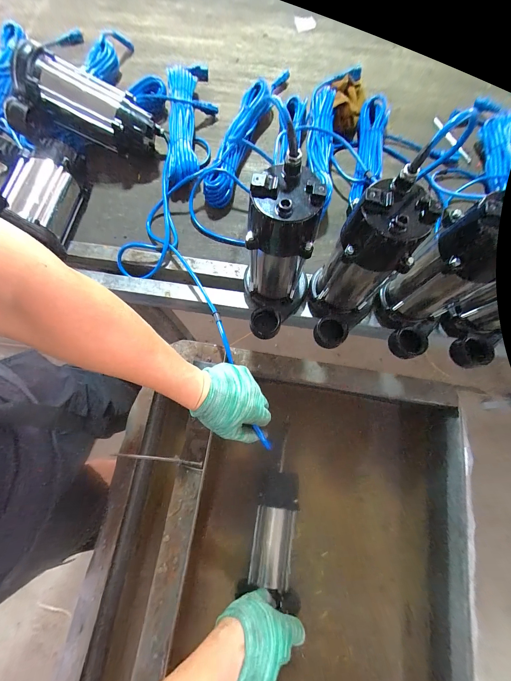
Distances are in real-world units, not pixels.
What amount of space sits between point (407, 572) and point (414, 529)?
0.083m

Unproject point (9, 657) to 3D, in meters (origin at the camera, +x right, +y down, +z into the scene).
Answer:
(-1.009, 1.304, 1.046)

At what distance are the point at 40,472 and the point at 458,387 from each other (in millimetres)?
1404

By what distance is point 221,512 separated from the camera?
527 mm

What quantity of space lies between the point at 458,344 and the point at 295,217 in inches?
15.89

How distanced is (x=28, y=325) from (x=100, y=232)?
0.449 m

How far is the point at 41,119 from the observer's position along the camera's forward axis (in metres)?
0.526

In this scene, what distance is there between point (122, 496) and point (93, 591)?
0.131m

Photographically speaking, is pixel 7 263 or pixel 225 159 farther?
pixel 225 159

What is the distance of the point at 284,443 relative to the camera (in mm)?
583

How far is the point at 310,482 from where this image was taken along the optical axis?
58.6 cm

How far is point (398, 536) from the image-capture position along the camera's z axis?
537 mm

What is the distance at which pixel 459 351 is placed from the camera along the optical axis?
46.5 cm

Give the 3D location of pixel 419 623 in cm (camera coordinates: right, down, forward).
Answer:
(32.5, 56.1, 50.6)

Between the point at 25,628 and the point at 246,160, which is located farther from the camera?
the point at 25,628

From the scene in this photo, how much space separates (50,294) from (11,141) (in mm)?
649

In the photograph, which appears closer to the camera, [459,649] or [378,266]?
[378,266]

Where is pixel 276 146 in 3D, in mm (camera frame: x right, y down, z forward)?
(45, -424, 557)

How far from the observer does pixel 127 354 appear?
268mm

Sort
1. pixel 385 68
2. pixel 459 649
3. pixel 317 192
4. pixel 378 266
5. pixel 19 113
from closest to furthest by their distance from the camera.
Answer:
pixel 317 192 < pixel 378 266 < pixel 459 649 < pixel 19 113 < pixel 385 68

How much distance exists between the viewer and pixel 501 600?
1.081m

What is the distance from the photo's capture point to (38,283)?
0.656 feet

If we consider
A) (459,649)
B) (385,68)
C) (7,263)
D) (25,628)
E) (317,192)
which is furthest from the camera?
(25,628)
